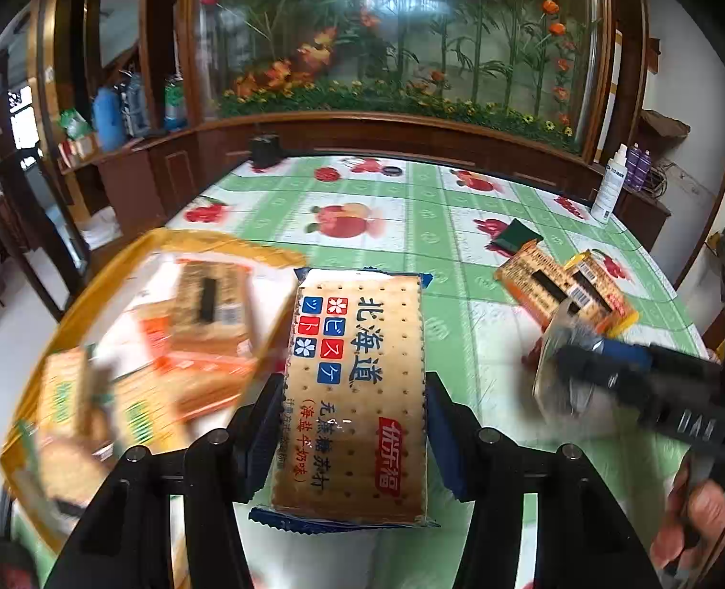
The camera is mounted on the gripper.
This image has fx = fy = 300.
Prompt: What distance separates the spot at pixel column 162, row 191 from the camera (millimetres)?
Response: 1103 millimetres.

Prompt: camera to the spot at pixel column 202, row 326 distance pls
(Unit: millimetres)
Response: 169 millimetres.

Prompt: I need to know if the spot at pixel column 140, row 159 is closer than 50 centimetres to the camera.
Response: No.

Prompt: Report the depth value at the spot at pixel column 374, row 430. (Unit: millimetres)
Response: 98 millimetres.

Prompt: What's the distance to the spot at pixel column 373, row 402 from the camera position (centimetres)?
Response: 10.4 centimetres.

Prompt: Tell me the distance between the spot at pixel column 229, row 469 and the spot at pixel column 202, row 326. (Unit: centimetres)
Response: 12.6 centimetres.

